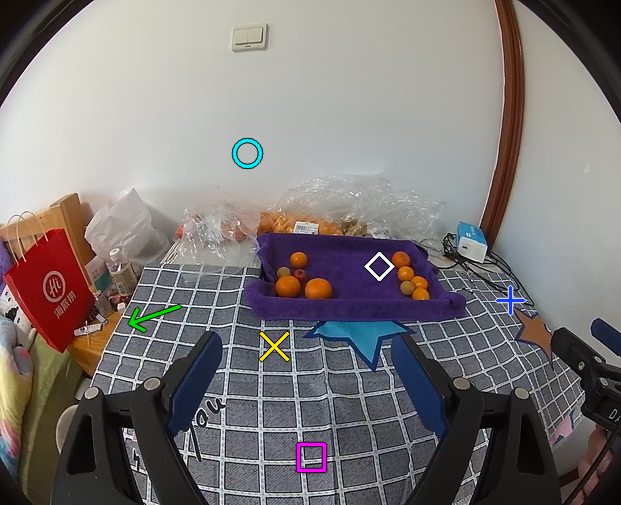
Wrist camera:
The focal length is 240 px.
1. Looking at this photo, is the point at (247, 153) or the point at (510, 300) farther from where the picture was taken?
That would be the point at (247, 153).
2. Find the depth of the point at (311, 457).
It's roughly 193 mm from the lens.
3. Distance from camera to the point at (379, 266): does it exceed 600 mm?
Nope.
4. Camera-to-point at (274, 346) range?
About 317 mm from the camera.
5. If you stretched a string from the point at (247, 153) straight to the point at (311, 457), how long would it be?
Roughly 631 mm.
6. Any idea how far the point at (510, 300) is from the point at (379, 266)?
353 mm or so.
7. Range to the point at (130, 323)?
305 mm from the camera.
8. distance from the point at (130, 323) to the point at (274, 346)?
Roughly 245 mm.
